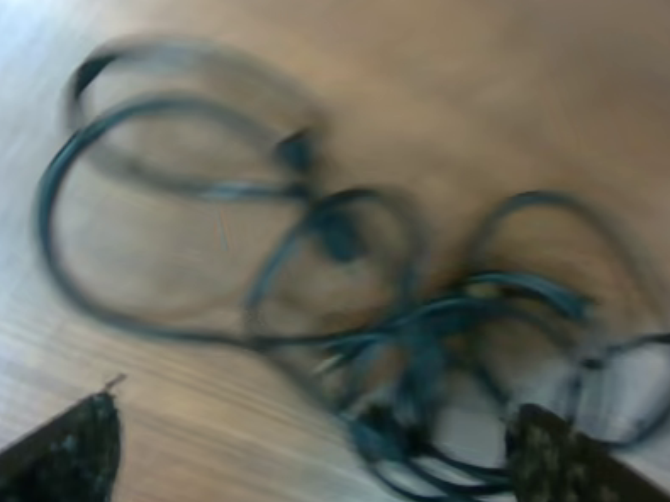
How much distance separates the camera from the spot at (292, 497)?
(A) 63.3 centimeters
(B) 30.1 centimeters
(B) 30.1 centimeters
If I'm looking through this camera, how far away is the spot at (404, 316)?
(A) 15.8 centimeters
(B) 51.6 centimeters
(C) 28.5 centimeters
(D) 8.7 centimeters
(C) 28.5 centimeters
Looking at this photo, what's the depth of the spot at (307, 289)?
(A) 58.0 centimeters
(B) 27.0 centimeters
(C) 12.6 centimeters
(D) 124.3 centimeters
(B) 27.0 centimeters
